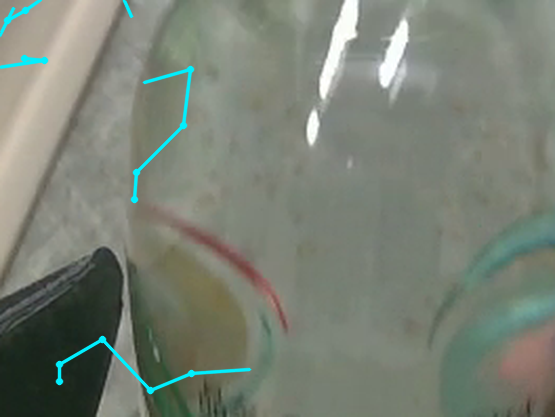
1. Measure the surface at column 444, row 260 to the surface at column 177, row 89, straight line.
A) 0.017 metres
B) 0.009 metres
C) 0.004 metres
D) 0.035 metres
D) 0.035 metres
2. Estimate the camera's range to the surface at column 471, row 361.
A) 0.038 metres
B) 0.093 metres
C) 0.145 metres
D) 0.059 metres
B) 0.093 metres
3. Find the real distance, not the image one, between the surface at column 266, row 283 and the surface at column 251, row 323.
0.005 metres.
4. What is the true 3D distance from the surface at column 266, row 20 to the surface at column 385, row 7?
0.013 metres.
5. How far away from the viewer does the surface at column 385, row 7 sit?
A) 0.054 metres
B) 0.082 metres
B) 0.082 metres
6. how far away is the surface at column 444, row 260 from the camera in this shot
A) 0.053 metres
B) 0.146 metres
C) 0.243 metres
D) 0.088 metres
D) 0.088 metres
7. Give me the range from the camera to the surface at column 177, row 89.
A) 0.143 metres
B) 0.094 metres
B) 0.094 metres
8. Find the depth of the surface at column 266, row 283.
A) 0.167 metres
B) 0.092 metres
B) 0.092 metres
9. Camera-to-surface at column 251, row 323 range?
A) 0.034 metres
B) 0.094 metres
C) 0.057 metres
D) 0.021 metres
B) 0.094 metres
